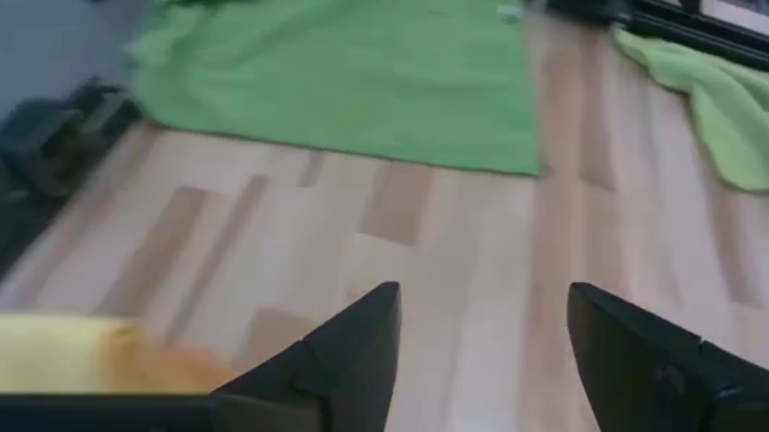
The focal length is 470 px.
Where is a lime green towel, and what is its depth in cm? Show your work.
Position in the image: (321, 52)
Opposite edges: (145, 23), (529, 77)
Span in pixels = √((529 − 145)² + (77 − 23)²) = 388 px
Physical span ≈ 36.7 cm
Distance = focal length × physical span ÷ span in pixels = 470 × 36.7 ÷ 388 = 44.5 cm
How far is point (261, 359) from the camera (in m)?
0.282
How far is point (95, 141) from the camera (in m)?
0.315
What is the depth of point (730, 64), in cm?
61.6
